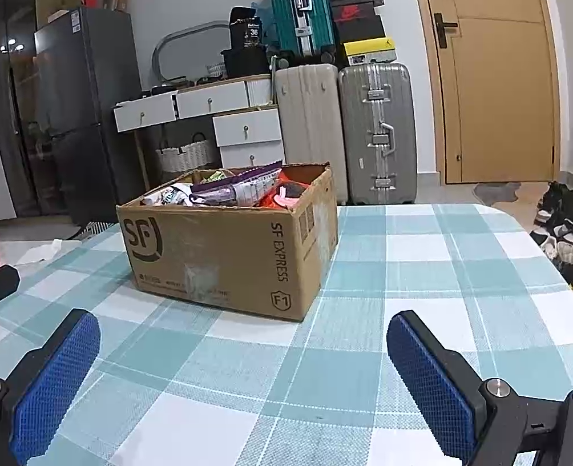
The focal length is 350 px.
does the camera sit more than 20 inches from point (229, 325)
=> No
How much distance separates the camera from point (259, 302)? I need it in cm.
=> It's about 33.1 centimetres away.
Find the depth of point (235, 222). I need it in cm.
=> Maybe 30.4 centimetres.
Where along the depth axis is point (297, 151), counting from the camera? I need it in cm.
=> Around 193.2 centimetres.
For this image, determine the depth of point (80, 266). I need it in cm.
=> Around 47.2 centimetres.
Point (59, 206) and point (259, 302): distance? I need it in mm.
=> approx 2749 millimetres
